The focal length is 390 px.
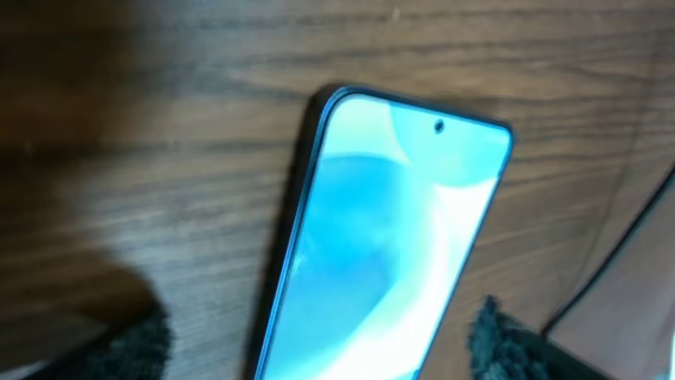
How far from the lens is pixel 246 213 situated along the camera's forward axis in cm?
9.6

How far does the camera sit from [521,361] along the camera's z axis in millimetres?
76

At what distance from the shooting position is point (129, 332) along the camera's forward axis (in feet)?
0.252

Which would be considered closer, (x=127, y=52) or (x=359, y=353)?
(x=127, y=52)

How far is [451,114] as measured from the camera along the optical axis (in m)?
0.110

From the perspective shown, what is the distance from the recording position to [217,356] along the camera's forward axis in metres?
0.110

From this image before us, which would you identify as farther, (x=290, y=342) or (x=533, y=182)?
(x=533, y=182)

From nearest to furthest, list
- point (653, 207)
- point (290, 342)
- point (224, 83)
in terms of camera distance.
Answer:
point (224, 83), point (290, 342), point (653, 207)

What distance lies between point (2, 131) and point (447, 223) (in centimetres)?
11.5

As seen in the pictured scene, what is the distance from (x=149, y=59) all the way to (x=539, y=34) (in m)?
0.120

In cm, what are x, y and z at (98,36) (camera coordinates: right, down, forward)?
(-4.2, -2.7, 6.6)

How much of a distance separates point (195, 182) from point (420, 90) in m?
0.067

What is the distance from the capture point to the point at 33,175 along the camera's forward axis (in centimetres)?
6.9

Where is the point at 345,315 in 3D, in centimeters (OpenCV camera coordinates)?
(0.2, 3.9, 11.9)

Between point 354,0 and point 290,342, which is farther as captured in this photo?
point 290,342

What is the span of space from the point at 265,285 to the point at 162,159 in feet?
0.155

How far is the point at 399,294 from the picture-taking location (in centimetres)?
12.9

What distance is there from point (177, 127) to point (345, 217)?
1.87 inches

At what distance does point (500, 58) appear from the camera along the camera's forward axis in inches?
4.83

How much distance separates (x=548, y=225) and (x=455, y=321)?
0.066 metres

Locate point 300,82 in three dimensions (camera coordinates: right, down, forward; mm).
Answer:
(-9, -25, 90)

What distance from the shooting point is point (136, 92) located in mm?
73

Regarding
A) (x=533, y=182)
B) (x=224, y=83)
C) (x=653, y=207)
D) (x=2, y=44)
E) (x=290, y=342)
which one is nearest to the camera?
(x=2, y=44)
